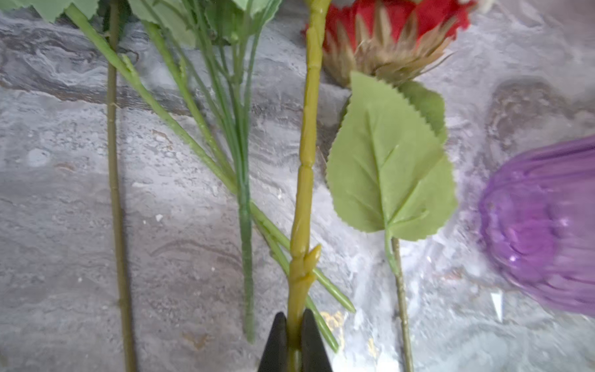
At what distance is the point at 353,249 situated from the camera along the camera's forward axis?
14.7 centimetres

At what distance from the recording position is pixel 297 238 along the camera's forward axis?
9.3 centimetres

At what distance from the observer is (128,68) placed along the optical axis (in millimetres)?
136

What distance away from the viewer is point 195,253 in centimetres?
12.6

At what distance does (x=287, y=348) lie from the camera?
0.255 ft

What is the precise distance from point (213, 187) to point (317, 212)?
6.8cm

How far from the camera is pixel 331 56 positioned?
0.156 meters

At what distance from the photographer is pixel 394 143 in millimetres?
123

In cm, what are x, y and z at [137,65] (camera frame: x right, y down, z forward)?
(-10.3, -7.2, 14.4)

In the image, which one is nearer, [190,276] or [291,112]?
[190,276]

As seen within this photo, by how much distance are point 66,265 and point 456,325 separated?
239mm

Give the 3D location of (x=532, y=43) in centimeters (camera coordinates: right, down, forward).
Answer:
(24.2, -13.7, 24.1)

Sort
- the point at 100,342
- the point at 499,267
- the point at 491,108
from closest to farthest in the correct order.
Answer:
the point at 100,342
the point at 499,267
the point at 491,108

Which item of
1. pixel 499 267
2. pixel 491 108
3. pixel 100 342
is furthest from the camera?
pixel 491 108

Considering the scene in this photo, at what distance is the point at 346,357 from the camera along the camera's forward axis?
0.427ft

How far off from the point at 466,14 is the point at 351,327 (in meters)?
0.190

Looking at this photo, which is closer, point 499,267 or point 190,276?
point 190,276

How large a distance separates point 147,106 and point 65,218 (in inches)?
2.89

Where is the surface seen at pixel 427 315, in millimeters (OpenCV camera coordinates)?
(88, 82, 148)

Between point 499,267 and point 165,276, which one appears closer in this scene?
point 165,276

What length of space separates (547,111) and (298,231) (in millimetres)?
286

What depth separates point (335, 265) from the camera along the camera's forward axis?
0.142 m

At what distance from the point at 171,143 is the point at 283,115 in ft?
0.245
